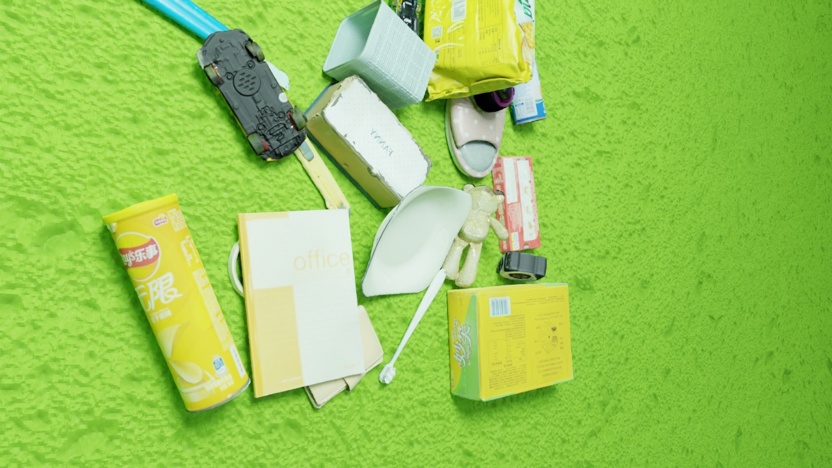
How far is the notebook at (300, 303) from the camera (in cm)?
70.4
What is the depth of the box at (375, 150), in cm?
76.6
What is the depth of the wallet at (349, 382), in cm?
74.4
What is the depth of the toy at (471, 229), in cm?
87.9
